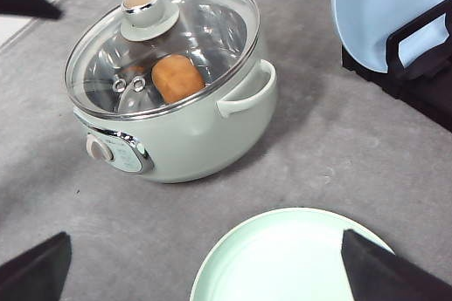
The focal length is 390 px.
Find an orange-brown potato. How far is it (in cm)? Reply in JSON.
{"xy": [177, 78], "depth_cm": 48.0}
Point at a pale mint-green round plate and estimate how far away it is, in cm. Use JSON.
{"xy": [272, 297], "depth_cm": 37.7}
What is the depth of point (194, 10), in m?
0.525
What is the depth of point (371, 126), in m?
0.476
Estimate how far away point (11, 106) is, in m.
0.716
